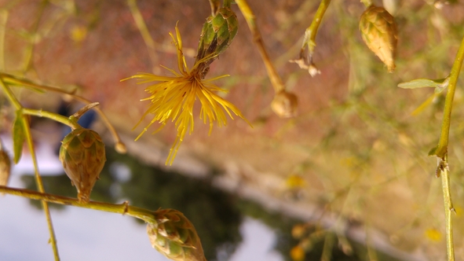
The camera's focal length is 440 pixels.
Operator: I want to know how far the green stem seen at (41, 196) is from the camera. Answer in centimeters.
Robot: 8.2
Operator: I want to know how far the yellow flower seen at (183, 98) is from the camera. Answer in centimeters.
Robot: 9.3
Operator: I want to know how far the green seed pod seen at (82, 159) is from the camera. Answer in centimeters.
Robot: 8.3
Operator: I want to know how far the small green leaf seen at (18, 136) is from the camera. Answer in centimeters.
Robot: 9.6
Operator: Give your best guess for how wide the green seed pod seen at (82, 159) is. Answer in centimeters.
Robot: 0.9
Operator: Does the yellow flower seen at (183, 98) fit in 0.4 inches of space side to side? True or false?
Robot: false
